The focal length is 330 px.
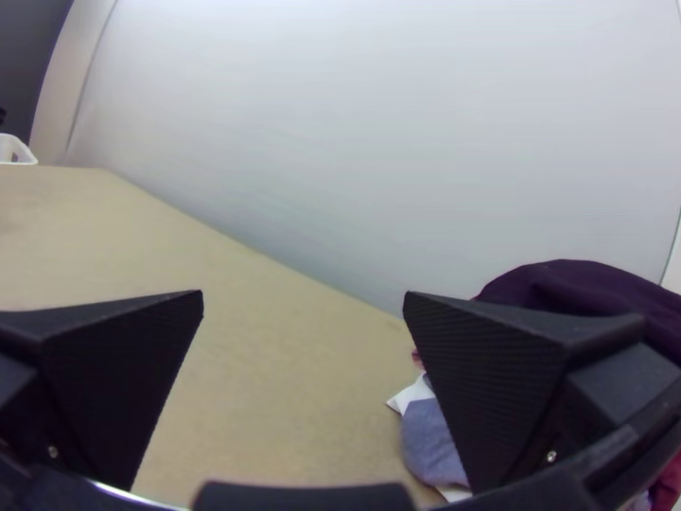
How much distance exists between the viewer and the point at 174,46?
2.213 feet

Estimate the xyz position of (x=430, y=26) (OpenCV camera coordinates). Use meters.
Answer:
(0.194, -0.443, 0.509)

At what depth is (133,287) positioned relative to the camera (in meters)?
0.338

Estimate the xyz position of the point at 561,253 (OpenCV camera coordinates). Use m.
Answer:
(0.434, 0.009, 0.530)

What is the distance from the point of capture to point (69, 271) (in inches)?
11.51

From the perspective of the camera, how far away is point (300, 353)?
1.196 feet

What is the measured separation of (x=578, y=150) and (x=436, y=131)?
30.0 centimetres

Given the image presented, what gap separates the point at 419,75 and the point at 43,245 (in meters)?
0.693

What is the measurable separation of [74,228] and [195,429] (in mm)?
396

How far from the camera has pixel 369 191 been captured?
0.608 m

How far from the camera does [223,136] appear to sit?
67.2cm

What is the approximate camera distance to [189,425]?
0.674 ft

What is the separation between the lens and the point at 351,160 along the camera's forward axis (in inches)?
23.89

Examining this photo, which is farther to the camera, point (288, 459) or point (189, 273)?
point (189, 273)

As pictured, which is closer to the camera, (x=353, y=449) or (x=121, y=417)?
(x=121, y=417)

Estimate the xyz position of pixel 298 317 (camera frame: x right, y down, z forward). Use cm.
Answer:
(-5.7, 8.7, 44.7)

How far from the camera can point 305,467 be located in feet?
0.694

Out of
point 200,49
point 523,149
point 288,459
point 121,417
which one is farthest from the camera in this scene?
point 200,49

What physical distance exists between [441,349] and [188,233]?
23.44 inches

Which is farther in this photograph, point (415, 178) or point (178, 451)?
point (415, 178)

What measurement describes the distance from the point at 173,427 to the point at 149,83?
35.69 inches

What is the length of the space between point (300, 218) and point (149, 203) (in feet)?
1.184

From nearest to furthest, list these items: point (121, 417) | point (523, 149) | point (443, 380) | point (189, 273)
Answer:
point (121, 417) < point (443, 380) < point (189, 273) < point (523, 149)
